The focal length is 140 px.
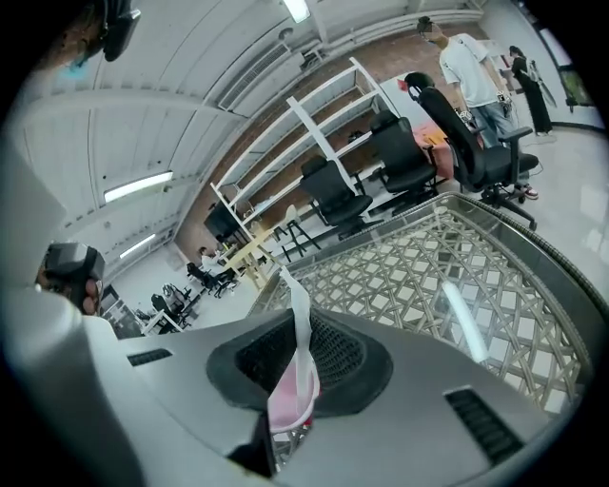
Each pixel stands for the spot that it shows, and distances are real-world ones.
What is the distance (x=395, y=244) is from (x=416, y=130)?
1813mm

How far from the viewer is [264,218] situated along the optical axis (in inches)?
115.66

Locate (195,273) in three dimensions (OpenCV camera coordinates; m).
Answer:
(-2.655, 0.822, 2.949)

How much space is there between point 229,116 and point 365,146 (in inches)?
87.39

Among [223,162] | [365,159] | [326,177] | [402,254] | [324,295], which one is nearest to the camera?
[402,254]

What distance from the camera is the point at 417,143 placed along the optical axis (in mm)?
1069

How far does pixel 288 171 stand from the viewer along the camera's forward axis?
7.843 feet

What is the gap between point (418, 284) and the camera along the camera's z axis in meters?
0.174

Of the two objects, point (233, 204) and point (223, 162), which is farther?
point (223, 162)

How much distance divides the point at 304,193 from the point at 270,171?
0.697 m

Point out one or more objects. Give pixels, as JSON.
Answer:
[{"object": "thin white straw", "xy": [299, 313]}, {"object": "pink cup", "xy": [288, 411]}]

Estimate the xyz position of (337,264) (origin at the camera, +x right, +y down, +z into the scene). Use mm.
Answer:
(81, 63, 349)

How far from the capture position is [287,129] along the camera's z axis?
1.950 meters

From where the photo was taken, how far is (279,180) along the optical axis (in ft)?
8.248

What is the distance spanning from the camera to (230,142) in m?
2.256

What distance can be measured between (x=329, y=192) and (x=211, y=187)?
2.994 m

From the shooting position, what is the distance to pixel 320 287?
12.50 inches

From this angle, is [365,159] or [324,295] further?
[365,159]
